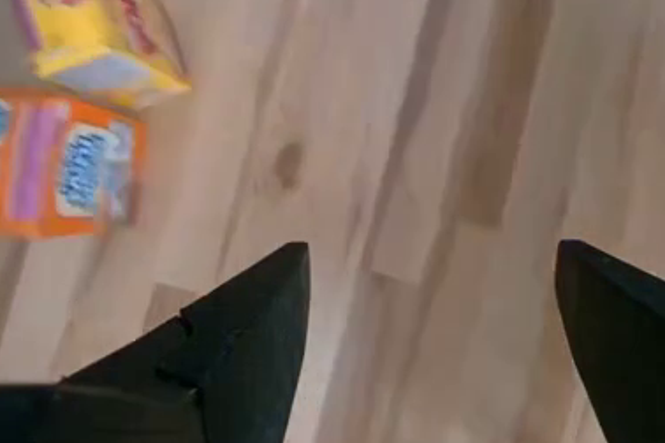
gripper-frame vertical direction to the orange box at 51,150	down
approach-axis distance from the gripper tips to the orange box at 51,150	17cm
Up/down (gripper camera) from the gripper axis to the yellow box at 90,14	up
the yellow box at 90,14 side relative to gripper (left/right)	left
